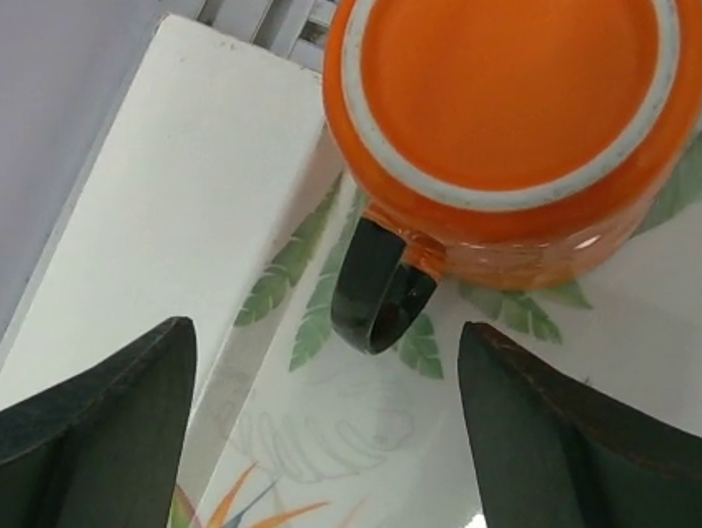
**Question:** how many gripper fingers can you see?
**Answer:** there are two gripper fingers in view.

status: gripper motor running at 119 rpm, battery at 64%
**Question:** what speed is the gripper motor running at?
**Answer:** 119 rpm

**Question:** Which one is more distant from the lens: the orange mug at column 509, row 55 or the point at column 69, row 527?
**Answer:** The orange mug at column 509, row 55

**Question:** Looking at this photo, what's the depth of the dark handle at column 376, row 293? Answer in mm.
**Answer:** 160 millimeters

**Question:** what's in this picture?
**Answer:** an upside-down orange mug with a black handle sits on a white surface printed with green leaves, with two dark gripper fingers in front of it.

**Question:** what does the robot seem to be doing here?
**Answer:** reaching for the mug's handle

